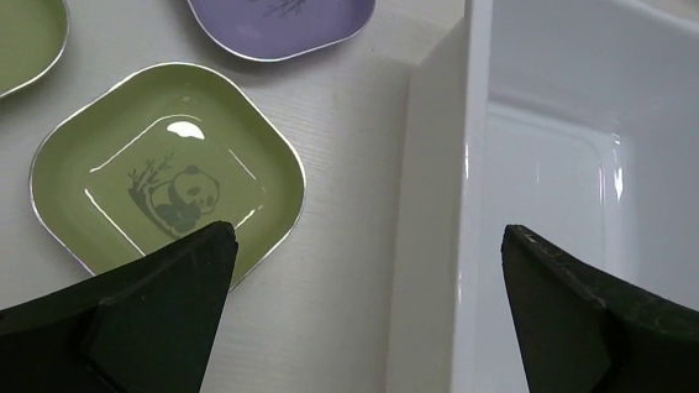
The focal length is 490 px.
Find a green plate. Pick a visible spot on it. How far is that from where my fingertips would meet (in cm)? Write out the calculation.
Where the fingertips would meet: pixel (365, 234), depth ~ 14.9 cm
Green plate: pixel (172, 153), depth ~ 33.7 cm
Forward = object depth - fingertip depth = 33.7 - 14.9 = 18.8 cm
Right of the fingertips ~ -14.2 cm
Down from the fingertips ~ -3.5 cm
Total distance = sqrt(forward**2 + right**2 + down**2) = sqrt(18.8**2 + (-14.2)**2 + (-3.5)**2) = 23.8 cm
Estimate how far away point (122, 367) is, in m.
0.09
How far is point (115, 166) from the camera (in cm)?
32.2
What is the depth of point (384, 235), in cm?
39.0
